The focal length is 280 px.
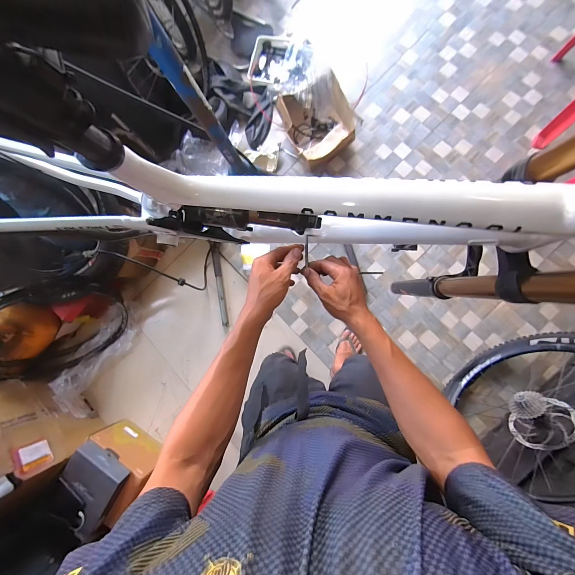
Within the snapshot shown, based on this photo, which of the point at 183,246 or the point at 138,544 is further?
the point at 183,246

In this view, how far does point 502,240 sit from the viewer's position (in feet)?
1.148

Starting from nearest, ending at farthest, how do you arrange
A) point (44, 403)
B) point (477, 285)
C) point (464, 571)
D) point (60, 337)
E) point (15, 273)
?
point (464, 571), point (477, 285), point (15, 273), point (44, 403), point (60, 337)

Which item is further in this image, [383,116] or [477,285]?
[383,116]

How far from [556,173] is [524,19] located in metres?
1.777

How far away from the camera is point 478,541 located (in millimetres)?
206

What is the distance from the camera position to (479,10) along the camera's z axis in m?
1.426

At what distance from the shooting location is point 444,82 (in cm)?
142.8

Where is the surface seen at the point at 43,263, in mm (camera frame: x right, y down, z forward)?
(-1072, -107, 1244)

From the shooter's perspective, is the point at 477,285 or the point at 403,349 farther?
the point at 403,349

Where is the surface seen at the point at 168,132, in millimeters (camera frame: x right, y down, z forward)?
(-593, -774, 1413)

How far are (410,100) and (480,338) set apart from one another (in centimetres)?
122.3

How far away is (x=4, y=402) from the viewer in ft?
3.809

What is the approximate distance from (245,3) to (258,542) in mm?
2360

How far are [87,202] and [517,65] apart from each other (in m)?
2.054

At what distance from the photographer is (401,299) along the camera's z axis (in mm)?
1366

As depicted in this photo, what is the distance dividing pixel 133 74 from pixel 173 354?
1.286 meters

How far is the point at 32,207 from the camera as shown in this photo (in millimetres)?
1088

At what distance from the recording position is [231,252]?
1.497 meters

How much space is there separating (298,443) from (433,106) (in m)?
1.697

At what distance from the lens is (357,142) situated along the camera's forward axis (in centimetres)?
144.3

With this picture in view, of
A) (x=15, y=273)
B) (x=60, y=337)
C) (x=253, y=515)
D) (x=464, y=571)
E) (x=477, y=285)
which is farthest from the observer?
(x=60, y=337)

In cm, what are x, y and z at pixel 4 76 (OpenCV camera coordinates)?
(-18.0, -13.4, 18.0)
